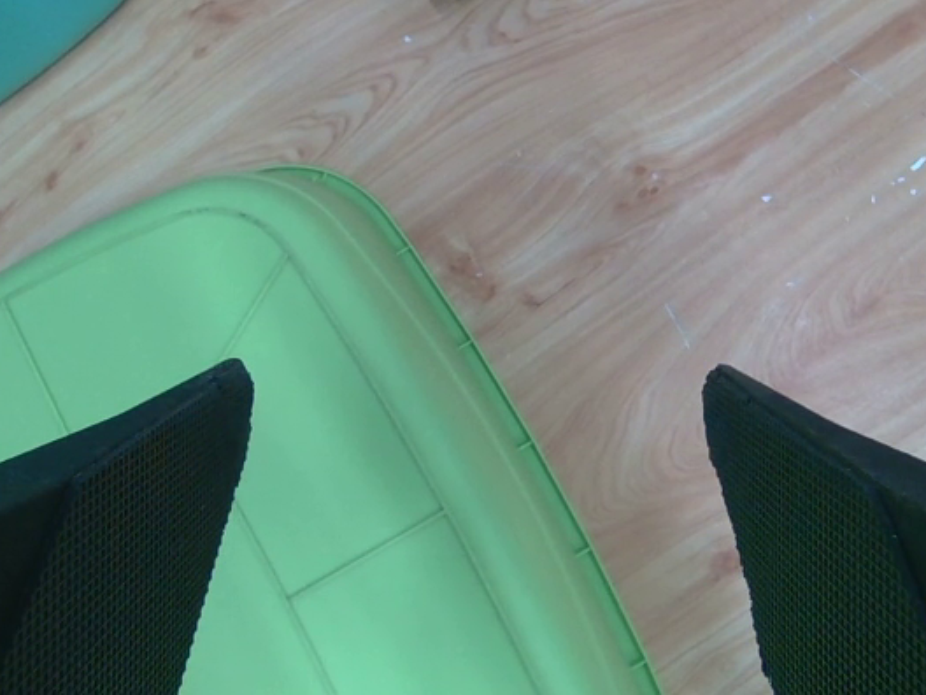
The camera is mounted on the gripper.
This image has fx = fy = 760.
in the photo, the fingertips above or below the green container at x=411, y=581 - above
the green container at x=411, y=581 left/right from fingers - 0.9 in left
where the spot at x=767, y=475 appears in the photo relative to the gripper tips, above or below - below
